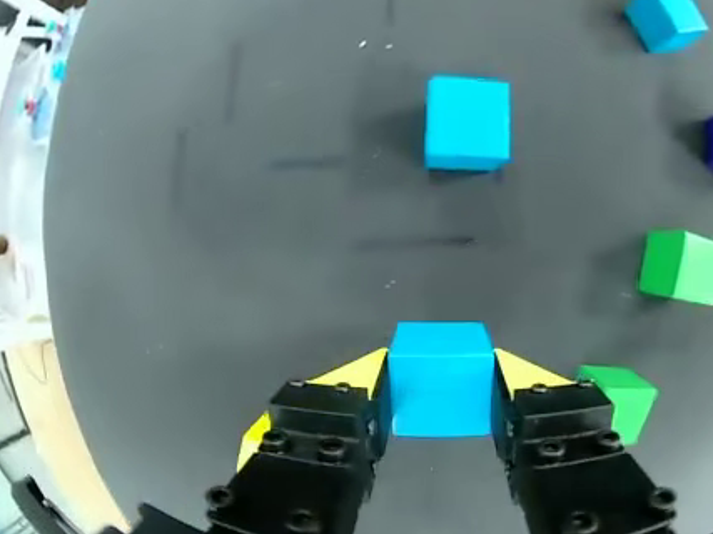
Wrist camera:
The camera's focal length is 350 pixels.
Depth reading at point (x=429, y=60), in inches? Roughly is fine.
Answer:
Depth: 5 in.
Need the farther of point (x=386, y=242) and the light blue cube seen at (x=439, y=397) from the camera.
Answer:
Point (x=386, y=242) is deeper.
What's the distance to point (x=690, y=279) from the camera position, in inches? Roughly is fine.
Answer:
It's roughly 4 in from the lens.
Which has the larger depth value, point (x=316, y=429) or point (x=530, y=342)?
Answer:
Point (x=530, y=342) sits farther back.
